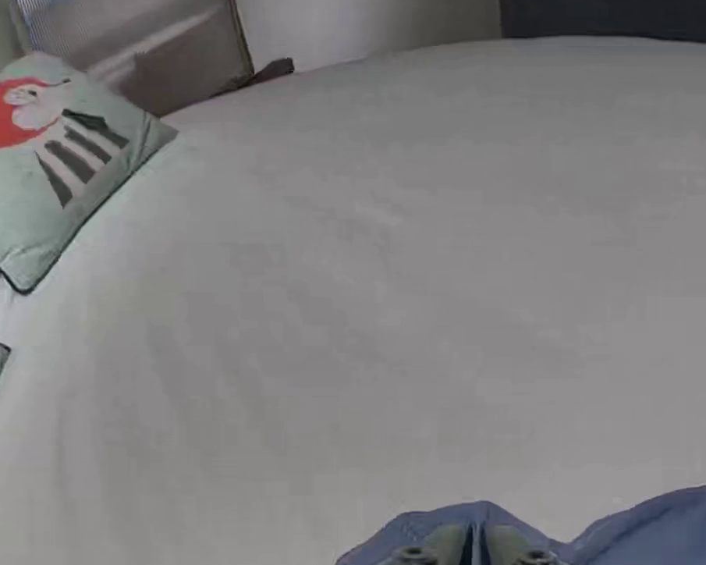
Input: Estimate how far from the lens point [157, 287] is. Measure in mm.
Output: 396
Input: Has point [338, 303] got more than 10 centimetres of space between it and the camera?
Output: yes
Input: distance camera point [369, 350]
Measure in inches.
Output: 10.2
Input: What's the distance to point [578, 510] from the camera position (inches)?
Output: 6.0
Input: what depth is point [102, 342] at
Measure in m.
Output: 0.365
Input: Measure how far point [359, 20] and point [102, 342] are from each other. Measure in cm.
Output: 225.9
